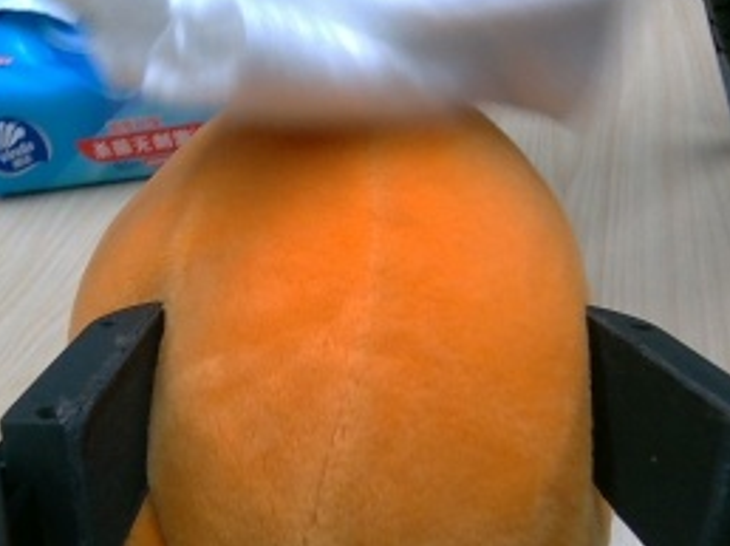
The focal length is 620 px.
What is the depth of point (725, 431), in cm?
6.6
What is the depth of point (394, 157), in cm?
8.4
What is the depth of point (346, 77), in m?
0.10
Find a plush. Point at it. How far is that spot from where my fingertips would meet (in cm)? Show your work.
Where the fingertips would meet: pixel (363, 343), depth ≈ 11.4 cm
Plush: pixel (349, 357), depth ≈ 7.2 cm
Forward = object depth - fingertip depth = 7.2 - 11.4 = -4.2 cm
Right of the fingertips ≈ -0.5 cm
Down from the fingertips ≈ -0.1 cm
Distance = √(forward² + right² + down²) = √((-4.2)² + (-0.5)² + (-0.1)²) = 4.2 cm
